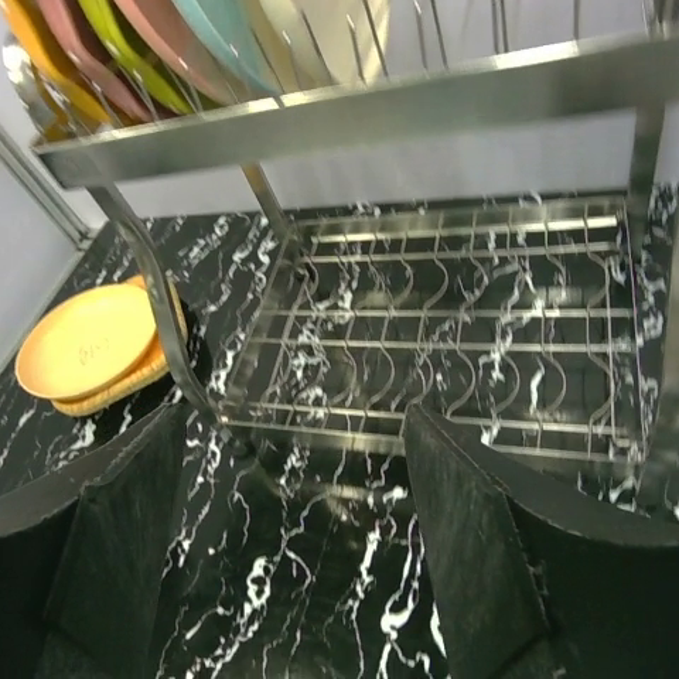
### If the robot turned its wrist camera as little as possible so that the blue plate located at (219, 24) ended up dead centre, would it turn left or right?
left

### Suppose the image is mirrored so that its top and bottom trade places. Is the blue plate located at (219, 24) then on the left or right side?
left

